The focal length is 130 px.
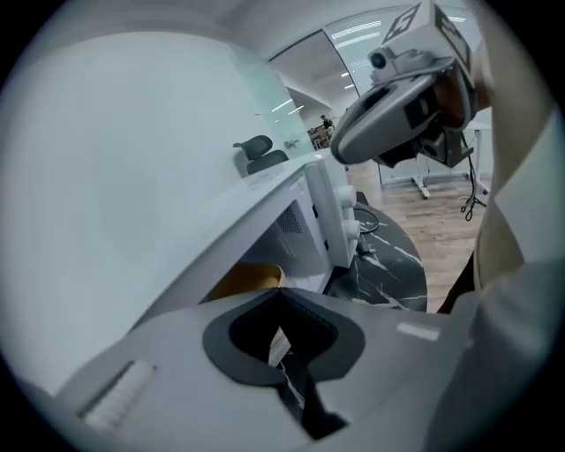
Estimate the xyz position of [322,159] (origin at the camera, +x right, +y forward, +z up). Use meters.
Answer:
(0.054, 0.161, 0.086)

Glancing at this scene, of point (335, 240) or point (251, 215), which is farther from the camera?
point (335, 240)

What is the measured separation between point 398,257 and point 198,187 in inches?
35.06

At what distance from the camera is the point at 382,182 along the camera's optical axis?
167.3 cm

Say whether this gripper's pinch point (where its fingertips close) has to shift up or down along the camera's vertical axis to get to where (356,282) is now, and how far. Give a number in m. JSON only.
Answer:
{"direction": "down", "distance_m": 0.073}

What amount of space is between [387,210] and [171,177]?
1929 millimetres

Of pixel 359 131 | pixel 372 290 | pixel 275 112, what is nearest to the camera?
pixel 359 131

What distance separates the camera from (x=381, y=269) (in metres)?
0.248

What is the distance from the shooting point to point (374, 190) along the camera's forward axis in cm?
168.5

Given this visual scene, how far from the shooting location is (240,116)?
88.8 cm

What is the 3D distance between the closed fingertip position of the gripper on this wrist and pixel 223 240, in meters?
0.075

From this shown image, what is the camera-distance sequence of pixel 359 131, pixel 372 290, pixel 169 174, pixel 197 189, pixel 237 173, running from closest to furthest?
pixel 359 131 → pixel 372 290 → pixel 169 174 → pixel 197 189 → pixel 237 173

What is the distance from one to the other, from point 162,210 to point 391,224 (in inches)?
35.62

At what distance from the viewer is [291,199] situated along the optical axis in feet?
0.551

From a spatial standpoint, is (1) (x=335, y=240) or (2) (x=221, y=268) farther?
(1) (x=335, y=240)

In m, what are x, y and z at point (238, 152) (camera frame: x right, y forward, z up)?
(-0.312, 0.882, 0.533)

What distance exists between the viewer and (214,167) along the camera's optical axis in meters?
0.736

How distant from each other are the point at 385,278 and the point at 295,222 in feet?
0.766

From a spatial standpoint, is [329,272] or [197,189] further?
[197,189]

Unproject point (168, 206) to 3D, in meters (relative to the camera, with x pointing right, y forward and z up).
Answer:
(-0.549, 0.529, 0.091)

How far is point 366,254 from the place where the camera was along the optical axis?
0.964 ft

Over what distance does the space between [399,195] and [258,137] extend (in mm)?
1775

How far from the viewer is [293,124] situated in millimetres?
1486

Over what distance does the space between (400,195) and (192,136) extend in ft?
7.149

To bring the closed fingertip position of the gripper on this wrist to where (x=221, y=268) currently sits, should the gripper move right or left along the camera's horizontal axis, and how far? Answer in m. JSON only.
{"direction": "left", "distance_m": 0.066}

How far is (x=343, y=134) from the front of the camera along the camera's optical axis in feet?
0.299

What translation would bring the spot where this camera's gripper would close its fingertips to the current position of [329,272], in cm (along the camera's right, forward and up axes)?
(9.7, 16.0, -5.0)
